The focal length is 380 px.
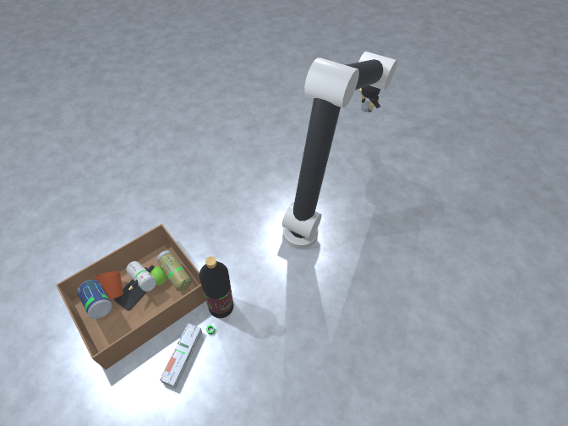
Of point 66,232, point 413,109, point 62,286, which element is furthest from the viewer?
point 413,109

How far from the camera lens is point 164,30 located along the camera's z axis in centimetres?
243.3

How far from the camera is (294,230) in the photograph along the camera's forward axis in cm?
140.8

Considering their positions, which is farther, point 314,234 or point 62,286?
point 314,234

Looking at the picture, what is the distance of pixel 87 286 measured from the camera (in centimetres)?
116.1

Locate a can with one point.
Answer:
[94,299]

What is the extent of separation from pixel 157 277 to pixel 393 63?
1.082 m

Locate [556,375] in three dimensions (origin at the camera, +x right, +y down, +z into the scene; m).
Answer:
(0.822, 0.493, 1.235)

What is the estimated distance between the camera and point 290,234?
1.464 meters

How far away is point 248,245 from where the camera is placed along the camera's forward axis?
4.812 ft

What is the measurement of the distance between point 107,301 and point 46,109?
4.379ft

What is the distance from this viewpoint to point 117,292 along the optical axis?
1249 millimetres

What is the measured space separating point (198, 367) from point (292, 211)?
0.611 metres

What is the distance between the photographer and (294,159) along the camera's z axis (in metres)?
1.756

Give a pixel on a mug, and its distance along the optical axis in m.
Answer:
(111, 283), 1.235 m

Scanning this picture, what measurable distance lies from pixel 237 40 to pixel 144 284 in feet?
5.709

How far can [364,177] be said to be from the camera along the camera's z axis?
170.4 centimetres

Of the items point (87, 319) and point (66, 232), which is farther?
point (66, 232)

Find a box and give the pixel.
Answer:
(181,356)

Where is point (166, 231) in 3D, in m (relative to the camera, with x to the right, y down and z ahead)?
(-0.424, 0.066, 1.348)
